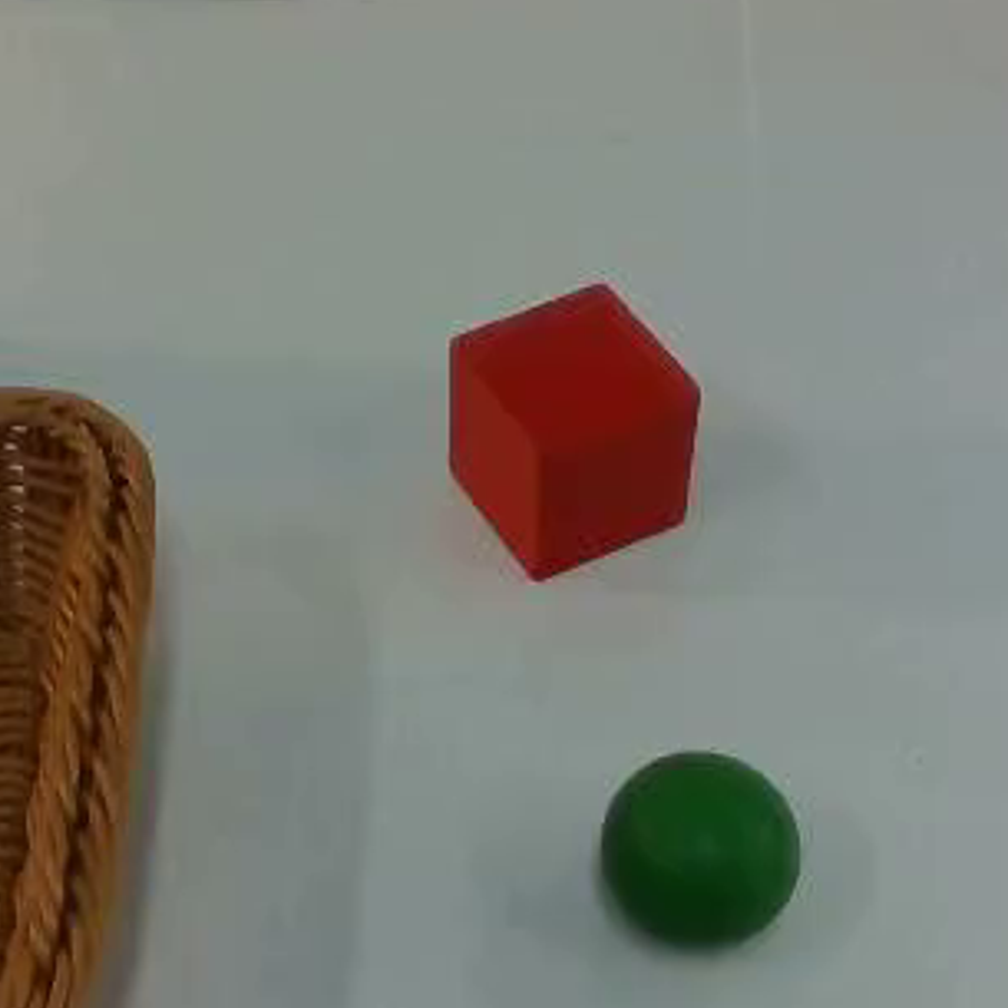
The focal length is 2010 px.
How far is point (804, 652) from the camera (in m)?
0.513
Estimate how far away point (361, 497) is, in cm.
55.6
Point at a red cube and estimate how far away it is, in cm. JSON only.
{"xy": [573, 427], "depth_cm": 50.0}
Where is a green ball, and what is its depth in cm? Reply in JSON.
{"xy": [698, 847], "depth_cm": 42.9}
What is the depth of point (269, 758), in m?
0.496
